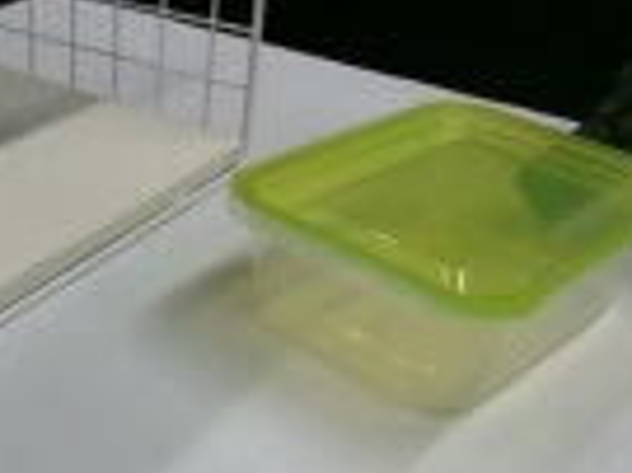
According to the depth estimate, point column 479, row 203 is 361 mm from the camera.
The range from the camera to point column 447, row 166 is 389 mm.
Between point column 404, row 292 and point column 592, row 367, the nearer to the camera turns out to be point column 404, row 292.
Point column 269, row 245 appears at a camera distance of 342 mm.
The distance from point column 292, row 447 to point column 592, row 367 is 121 mm.
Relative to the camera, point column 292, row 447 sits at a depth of 301 mm.
